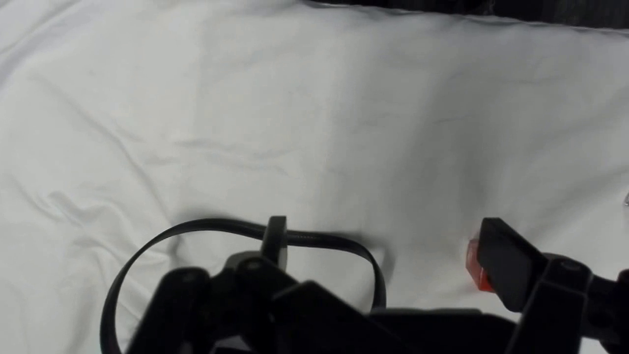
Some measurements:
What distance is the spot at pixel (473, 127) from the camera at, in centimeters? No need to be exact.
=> 30 cm
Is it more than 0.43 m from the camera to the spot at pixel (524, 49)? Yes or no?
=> no
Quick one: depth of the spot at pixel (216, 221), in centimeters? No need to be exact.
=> 34 cm
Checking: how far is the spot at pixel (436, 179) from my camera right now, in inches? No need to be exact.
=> 12 in
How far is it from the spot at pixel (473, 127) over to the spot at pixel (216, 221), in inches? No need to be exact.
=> 10 in
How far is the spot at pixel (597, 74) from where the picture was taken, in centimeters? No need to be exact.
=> 27 cm
